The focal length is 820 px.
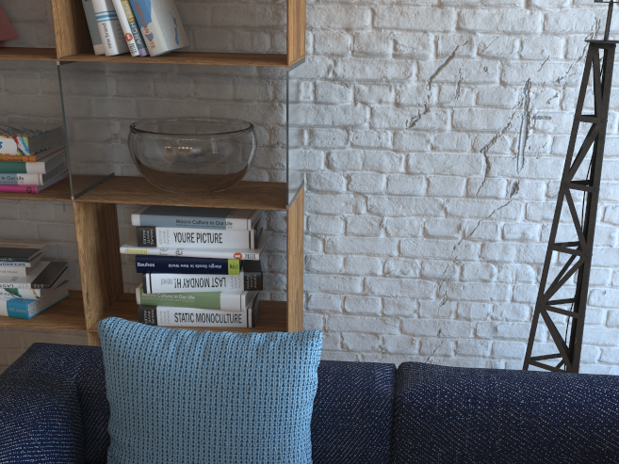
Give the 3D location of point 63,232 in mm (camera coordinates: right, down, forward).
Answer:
(-889, 4, 3017)

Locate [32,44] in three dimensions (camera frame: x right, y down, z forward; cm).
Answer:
(-91, -61, 285)

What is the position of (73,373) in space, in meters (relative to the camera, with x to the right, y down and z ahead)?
(-0.60, 0.36, 2.06)

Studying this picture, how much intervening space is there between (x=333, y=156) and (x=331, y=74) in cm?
26

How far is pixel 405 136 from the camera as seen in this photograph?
2781 millimetres

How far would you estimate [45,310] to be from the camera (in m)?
2.80

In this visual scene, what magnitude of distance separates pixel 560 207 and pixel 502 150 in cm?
39

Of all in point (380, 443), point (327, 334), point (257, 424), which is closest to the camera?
point (257, 424)

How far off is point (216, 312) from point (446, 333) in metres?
0.85

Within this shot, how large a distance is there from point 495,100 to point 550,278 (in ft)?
2.09

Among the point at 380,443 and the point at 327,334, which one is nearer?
the point at 380,443

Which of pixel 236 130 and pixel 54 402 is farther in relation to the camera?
pixel 236 130

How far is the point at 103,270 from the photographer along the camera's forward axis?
2769 millimetres

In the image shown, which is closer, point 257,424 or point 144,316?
point 257,424

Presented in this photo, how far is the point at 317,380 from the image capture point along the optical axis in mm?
2010

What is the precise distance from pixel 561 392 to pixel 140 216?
139 cm

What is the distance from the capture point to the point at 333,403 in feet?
6.44

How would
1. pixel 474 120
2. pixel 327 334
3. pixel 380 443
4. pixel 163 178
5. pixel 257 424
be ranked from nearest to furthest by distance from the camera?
pixel 257 424 < pixel 380 443 < pixel 163 178 < pixel 474 120 < pixel 327 334

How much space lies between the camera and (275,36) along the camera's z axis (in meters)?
2.75

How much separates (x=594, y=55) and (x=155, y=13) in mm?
1221

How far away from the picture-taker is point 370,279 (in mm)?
2925

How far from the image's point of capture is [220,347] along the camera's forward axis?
1.86 m

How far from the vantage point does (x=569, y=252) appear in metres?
2.42
